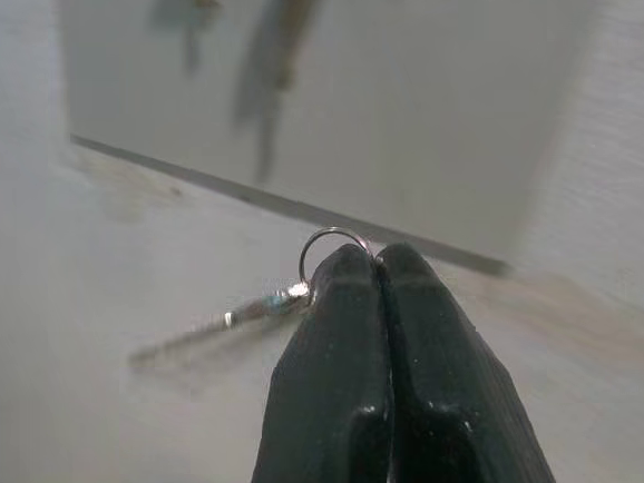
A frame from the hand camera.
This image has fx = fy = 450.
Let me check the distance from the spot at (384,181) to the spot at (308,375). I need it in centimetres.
Just about 16.7 centimetres.

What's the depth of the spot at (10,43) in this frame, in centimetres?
It's roughly 30.0 centimetres from the lens.

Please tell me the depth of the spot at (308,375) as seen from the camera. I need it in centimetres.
About 6.0 centimetres.

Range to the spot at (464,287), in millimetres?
Approximately 222 millimetres.

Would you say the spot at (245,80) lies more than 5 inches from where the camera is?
Yes.

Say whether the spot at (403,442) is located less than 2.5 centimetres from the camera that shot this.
No.

